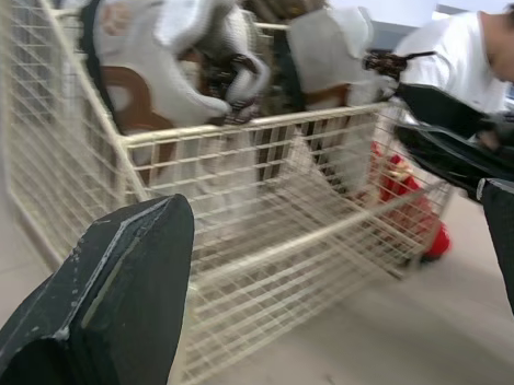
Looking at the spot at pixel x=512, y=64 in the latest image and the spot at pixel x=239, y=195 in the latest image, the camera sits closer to the spot at pixel x=239, y=195 in the latest image.
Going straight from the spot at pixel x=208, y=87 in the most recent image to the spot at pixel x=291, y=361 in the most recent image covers 17.0 cm.
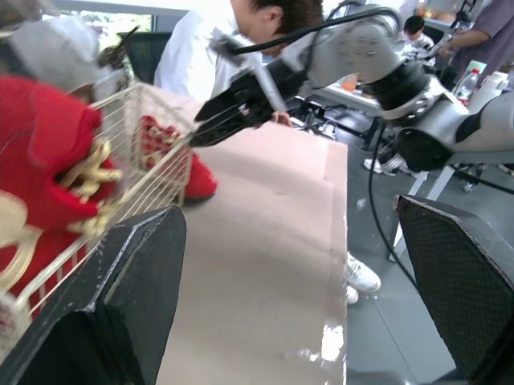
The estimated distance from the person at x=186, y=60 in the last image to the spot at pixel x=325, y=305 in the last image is 79.6 cm.
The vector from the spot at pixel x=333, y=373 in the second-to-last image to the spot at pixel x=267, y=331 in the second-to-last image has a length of 4.9 cm.
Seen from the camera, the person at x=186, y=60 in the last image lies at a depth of 88.6 cm.
